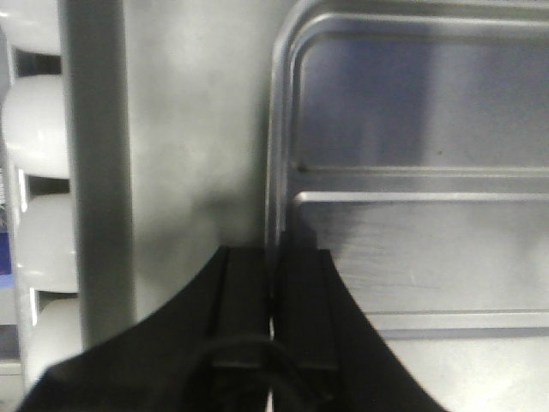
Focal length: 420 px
Query: Could you check if pixel (28, 263) is closer to the camera than 0.16 m?
Result: yes
Query: distance camera pixel (446, 28)
Measure in m.
Result: 0.113
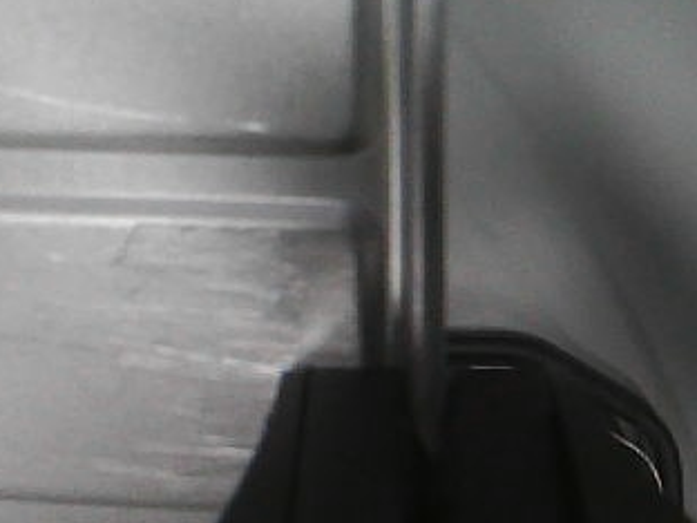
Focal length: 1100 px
Query: Could you check if pixel (220, 233) is closer to the camera than 0.061 m?
Result: no
Query: distance camera pixel (273, 3)
Measure in m.
Result: 0.120
